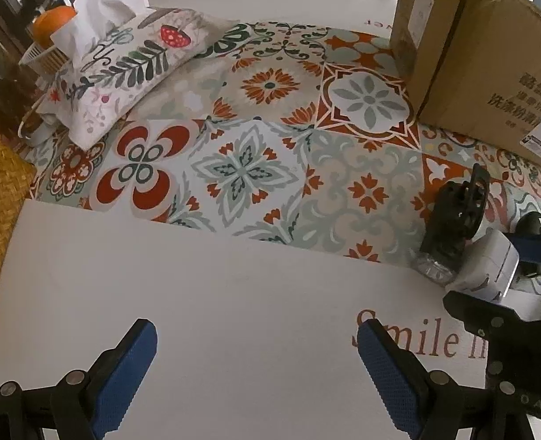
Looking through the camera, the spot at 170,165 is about 20.8 cm away.
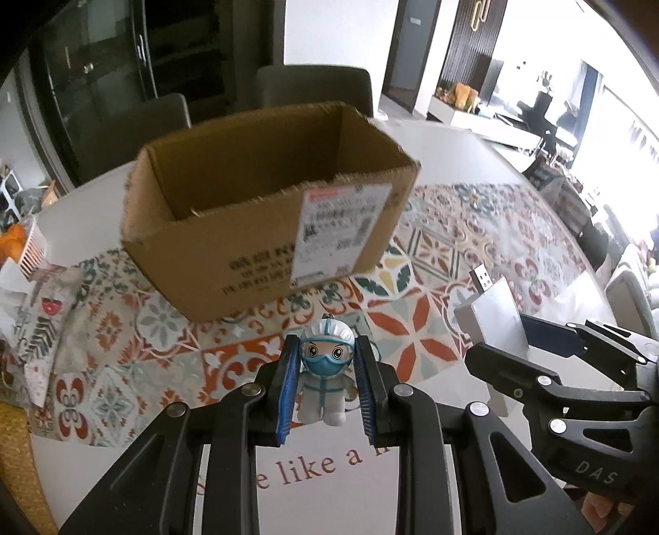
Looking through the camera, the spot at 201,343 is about 24.6 cm away.
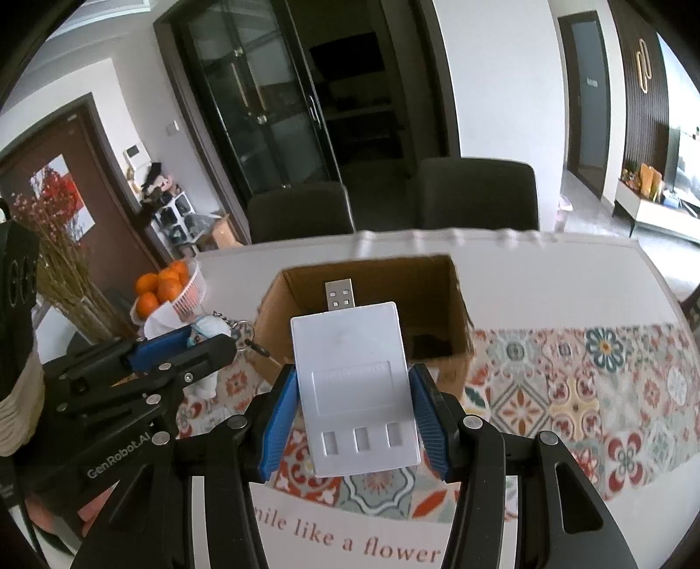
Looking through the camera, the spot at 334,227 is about 73.0 cm away.
